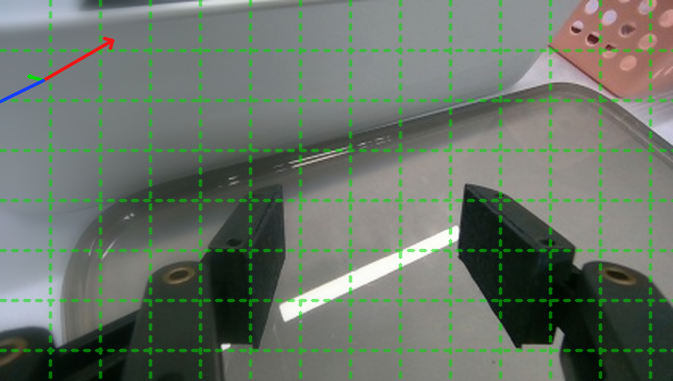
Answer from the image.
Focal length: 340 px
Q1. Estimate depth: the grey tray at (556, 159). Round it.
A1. In this image, the depth of the grey tray at (556, 159) is roughly 8 inches.

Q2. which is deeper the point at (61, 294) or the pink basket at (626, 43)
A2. Of the point at (61, 294) and the pink basket at (626, 43), the one with the larger depth is the pink basket at (626, 43).

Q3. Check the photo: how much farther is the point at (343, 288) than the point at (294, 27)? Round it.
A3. The extra depth of the point at (343, 288) over the point at (294, 27) is 1 inch.

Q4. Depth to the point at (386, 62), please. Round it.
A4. Looking through the camera, the point at (386, 62) is about 6 inches away.

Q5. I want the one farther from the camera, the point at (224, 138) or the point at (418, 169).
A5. Between the point at (224, 138) and the point at (418, 169), the one lying at greater depth is the point at (418, 169).

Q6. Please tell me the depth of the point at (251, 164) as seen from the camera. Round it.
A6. From the viewpoint of this photo, the point at (251, 164) is 6 inches away.

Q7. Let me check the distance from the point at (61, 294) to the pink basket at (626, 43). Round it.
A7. The actual distance between the point at (61, 294) and the pink basket at (626, 43) is close to 13 inches.

